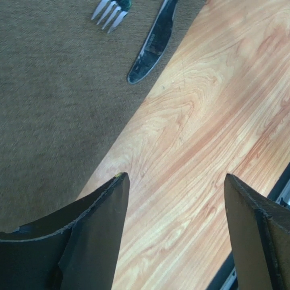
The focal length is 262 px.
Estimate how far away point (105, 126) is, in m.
0.225
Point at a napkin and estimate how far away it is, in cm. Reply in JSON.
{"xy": [7, 108], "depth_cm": 18.5}
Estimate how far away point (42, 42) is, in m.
0.200
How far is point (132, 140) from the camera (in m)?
0.243
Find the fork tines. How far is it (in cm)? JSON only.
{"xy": [118, 20], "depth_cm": 23.7}
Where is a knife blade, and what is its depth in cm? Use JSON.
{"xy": [151, 45], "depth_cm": 25.5}
